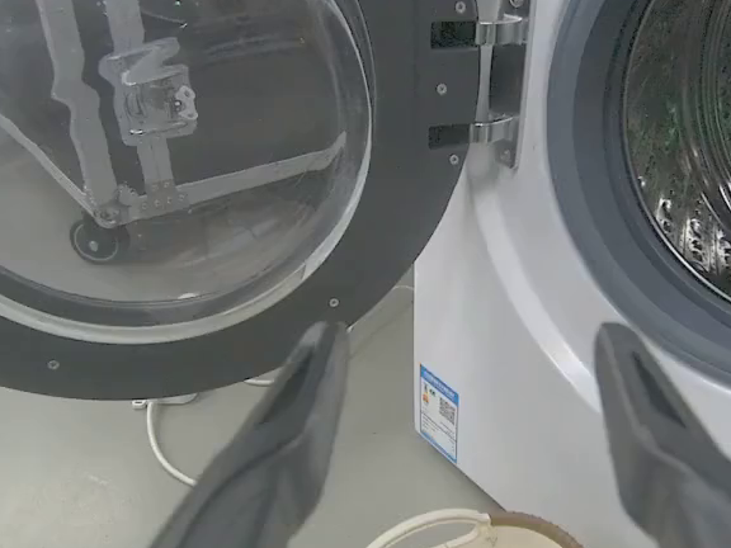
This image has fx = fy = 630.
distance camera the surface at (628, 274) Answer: About 45.8 centimeters
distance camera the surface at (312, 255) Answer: About 41.1 centimeters
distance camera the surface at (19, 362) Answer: About 47.5 centimeters
